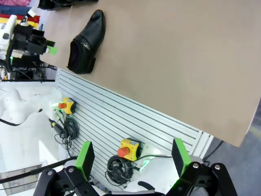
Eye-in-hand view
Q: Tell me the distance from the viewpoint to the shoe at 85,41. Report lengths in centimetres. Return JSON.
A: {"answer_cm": 50.6}
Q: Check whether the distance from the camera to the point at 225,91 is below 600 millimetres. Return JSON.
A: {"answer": true}
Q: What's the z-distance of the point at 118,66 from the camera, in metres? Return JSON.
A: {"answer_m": 0.515}
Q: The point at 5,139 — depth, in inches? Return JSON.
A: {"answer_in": 53.0}
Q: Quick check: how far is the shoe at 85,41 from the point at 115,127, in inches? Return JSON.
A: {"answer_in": 16.6}
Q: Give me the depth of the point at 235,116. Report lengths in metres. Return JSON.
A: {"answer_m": 0.320}
